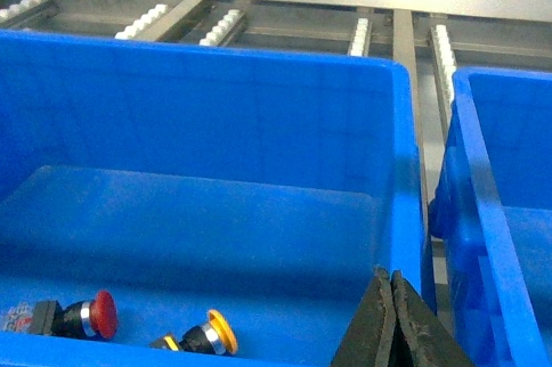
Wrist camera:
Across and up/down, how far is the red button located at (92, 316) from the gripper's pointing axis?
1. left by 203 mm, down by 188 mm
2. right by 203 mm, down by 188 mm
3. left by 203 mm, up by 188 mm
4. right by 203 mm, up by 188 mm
1.

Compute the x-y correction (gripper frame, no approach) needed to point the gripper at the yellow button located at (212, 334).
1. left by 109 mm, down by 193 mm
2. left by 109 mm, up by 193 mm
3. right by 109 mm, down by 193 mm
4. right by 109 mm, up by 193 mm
1.

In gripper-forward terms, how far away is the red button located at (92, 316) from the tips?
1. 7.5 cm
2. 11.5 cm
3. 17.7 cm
3.

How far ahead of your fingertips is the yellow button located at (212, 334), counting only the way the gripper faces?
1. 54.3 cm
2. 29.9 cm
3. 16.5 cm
3.

